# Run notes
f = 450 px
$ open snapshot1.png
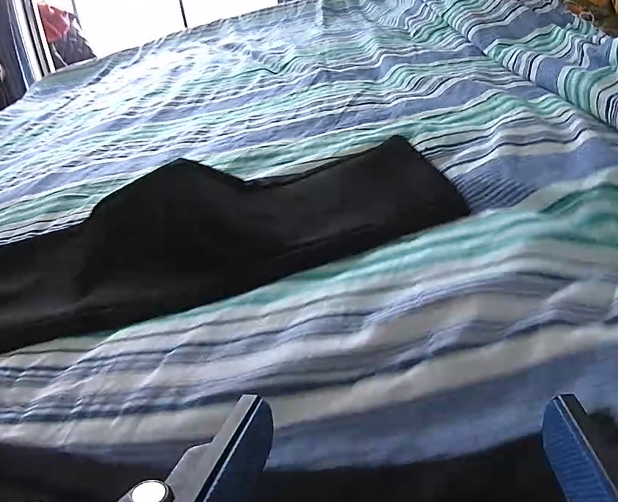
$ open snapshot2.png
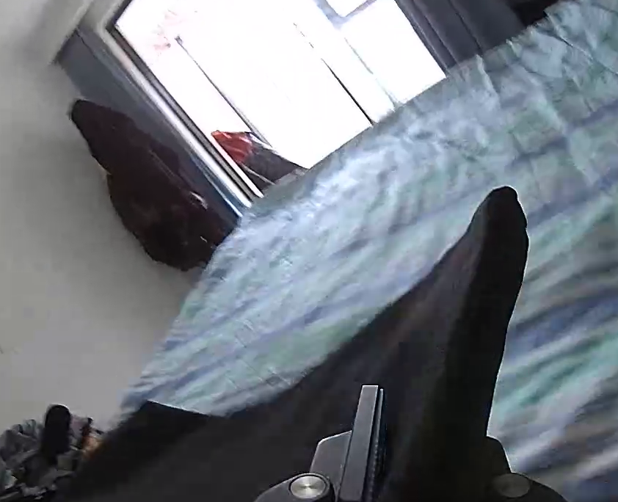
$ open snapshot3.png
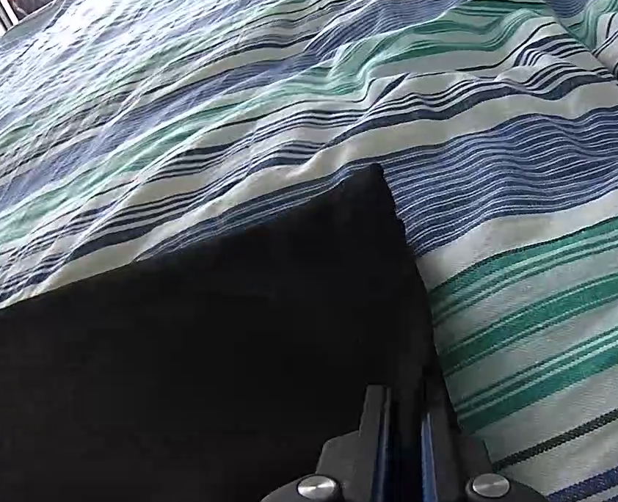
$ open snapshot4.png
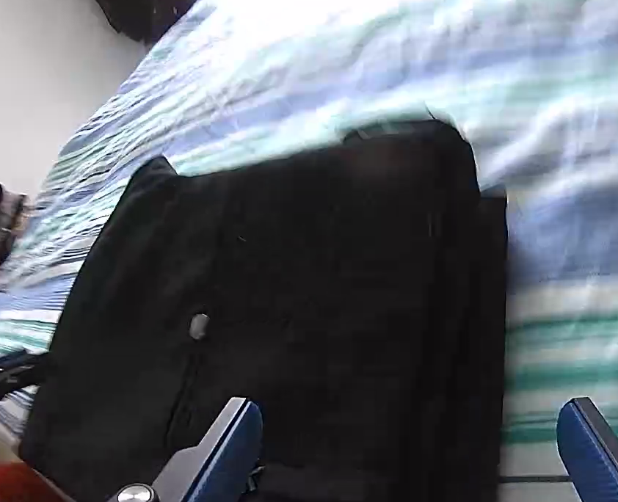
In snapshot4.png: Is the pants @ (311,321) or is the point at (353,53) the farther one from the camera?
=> That would be the point at (353,53).
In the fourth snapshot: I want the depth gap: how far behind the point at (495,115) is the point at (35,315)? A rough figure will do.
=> I'd say 8 inches.
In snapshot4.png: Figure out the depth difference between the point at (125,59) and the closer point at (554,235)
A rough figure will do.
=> About 90 inches.
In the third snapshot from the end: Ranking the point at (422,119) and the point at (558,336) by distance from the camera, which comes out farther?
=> The point at (422,119) is further.
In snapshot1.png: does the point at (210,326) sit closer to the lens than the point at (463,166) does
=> Yes.
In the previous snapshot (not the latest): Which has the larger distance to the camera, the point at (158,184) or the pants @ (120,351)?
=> The point at (158,184), by depth.
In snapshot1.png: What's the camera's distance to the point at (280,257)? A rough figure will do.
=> Around 12 inches.
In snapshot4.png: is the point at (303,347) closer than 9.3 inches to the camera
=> Yes.
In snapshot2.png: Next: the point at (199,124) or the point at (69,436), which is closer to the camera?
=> The point at (69,436) is nearer.
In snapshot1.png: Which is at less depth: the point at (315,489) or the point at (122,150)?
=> The closer one is the point at (315,489).
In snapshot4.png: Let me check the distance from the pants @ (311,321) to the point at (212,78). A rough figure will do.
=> It's about 21 inches.
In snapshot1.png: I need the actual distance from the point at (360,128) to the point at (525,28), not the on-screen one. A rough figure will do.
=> About 14 inches, straight-line.
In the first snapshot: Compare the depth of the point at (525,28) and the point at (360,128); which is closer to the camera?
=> The point at (360,128), I think.
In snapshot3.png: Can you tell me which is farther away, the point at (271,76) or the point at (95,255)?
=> It's the point at (271,76).
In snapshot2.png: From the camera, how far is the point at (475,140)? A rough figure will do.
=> 35 inches from the camera.
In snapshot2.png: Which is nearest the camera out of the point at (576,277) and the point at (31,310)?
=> It looks like the point at (576,277) is nearer.
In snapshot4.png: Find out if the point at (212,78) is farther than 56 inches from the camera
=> No.
